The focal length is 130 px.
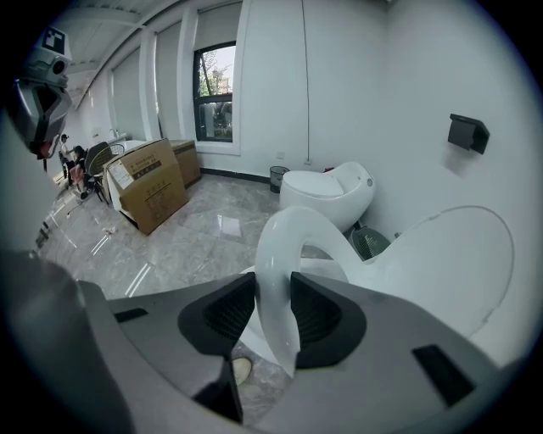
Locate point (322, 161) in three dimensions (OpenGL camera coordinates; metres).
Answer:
(0.589, 0.618, -1.422)

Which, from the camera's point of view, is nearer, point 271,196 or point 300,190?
point 300,190

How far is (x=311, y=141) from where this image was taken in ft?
4.307

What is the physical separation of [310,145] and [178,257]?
1.670 m

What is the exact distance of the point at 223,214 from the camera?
1191 millimetres

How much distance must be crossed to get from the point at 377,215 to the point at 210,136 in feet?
7.858

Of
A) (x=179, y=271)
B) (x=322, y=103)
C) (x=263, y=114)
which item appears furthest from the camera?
(x=263, y=114)

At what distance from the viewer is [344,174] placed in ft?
2.983

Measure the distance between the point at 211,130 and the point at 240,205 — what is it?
140.9 centimetres

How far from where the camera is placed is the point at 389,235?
2.368 feet

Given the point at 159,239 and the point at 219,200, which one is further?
the point at 219,200

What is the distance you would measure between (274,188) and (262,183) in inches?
10.35

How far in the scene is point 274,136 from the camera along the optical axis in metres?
1.366

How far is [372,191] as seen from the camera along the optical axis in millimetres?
721

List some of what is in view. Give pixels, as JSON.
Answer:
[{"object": "lid", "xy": [450, 253]}, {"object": "white seat", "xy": [284, 247]}]

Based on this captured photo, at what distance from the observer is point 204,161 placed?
1.722 meters

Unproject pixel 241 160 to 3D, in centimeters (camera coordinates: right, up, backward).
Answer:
(-43.6, 70.7, -163.1)

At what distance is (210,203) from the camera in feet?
4.272
